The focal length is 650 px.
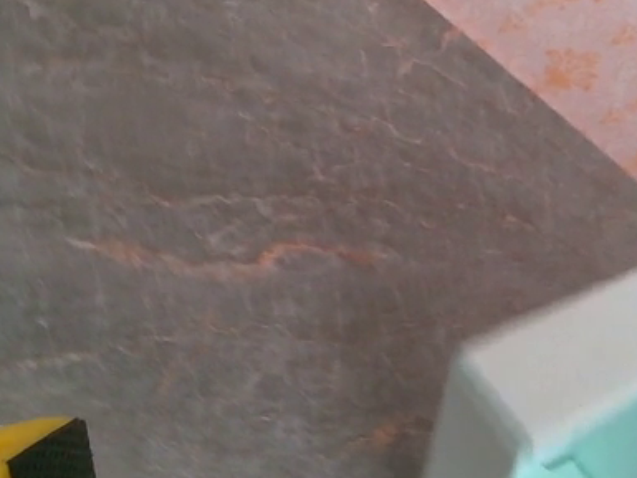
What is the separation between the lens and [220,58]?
0.373 metres

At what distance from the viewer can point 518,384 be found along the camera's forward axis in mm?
197

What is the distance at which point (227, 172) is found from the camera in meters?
0.351

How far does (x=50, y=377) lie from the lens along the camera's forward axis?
0.271m

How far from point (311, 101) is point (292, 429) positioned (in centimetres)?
19.5

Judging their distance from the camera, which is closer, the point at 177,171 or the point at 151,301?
the point at 151,301

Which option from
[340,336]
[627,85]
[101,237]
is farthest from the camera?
[627,85]

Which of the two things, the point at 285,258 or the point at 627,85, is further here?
the point at 627,85

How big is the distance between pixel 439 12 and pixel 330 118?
0.601 ft

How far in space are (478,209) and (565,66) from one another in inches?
7.16

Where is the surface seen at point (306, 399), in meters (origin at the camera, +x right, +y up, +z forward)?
(-0.005, -0.081, 0.336)

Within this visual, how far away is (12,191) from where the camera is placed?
0.285 meters

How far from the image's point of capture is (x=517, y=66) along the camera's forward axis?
22.02 inches

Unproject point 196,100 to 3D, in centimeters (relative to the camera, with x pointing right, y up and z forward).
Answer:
(-6.5, 7.5, 35.4)

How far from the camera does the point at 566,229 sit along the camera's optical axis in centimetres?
53.0

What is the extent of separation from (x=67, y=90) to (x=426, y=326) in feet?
0.778

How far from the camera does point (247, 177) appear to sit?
357 mm

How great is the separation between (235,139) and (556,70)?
33.3cm

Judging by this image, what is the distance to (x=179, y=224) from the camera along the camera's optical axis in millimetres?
325

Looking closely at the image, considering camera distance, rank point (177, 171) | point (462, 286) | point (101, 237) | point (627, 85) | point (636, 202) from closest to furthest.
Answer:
point (101, 237), point (177, 171), point (462, 286), point (627, 85), point (636, 202)

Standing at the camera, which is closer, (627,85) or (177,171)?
(177,171)

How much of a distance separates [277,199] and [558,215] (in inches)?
10.92

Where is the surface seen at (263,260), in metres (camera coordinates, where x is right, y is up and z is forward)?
(-0.028, -0.011, 0.347)
